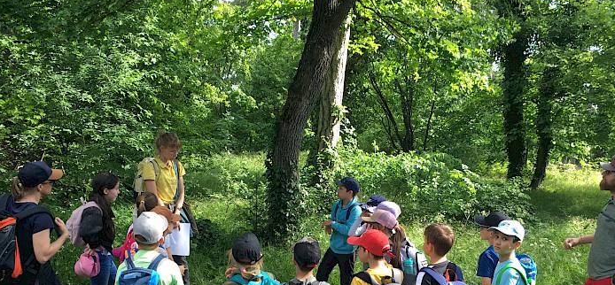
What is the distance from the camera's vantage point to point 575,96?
1549 centimetres

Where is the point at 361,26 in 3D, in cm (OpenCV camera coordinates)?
(127, -270, 1122)

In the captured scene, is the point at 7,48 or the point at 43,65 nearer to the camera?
the point at 7,48

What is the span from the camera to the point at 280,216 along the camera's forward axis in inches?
319

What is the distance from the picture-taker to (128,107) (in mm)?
10893

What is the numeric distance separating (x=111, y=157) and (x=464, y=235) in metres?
6.94

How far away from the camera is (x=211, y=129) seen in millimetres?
12790

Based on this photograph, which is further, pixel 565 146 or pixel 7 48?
pixel 565 146

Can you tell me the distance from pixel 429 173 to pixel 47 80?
8258 mm

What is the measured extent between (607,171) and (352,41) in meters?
9.74

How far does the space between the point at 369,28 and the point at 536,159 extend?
1148 centimetres

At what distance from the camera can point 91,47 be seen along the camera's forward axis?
984cm

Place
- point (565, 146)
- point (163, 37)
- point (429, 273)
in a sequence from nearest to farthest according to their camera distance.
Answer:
point (429, 273)
point (163, 37)
point (565, 146)

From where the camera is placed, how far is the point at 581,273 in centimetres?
722

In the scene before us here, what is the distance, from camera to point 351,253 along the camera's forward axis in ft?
17.6

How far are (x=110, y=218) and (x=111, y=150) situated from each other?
485cm

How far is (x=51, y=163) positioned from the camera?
8794 millimetres

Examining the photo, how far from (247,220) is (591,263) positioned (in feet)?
17.9

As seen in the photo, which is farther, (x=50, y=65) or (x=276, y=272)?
(x=50, y=65)

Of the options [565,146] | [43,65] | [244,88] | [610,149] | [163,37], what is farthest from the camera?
[244,88]

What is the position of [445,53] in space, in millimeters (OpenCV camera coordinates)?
(2678, -1734, 9407)

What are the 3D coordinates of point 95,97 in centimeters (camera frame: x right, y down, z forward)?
(-419, -88, 936)

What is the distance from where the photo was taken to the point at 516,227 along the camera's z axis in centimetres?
361
